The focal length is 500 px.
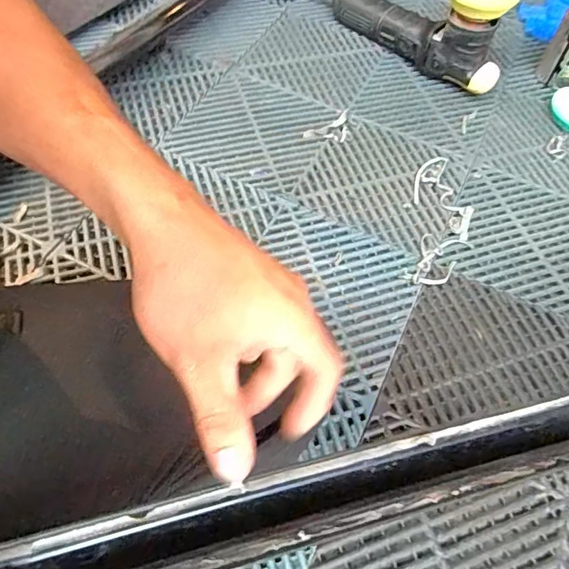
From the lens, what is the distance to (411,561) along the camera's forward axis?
440 millimetres

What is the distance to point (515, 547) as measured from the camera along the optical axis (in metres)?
0.452

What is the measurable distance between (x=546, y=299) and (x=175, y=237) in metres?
0.508

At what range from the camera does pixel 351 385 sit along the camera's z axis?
1.696ft

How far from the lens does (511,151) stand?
2.346 ft

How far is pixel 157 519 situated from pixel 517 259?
0.531 meters

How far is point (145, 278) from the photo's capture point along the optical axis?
235 millimetres

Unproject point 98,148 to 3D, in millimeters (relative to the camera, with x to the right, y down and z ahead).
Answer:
(-92, -67, 250)

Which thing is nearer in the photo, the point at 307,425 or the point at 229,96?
the point at 307,425

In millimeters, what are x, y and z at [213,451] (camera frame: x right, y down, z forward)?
(-33, 77, 235)

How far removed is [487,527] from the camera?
0.459 m

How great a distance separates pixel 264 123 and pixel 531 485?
0.559 m

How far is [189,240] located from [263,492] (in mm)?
132

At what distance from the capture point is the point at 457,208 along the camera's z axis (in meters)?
0.649

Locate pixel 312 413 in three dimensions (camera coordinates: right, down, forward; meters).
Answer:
(0.016, 0.071, 0.275)

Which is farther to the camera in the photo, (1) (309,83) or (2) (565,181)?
(1) (309,83)

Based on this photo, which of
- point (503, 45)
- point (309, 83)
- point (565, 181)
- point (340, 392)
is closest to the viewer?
point (340, 392)

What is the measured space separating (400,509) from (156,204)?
0.612ft

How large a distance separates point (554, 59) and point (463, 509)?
2.322 ft

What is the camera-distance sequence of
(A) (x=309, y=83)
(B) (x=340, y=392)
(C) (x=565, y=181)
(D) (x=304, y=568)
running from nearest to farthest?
(D) (x=304, y=568)
(B) (x=340, y=392)
(C) (x=565, y=181)
(A) (x=309, y=83)

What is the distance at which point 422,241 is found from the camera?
0.621 metres

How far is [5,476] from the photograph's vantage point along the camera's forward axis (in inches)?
12.52

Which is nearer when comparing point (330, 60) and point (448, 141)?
point (448, 141)
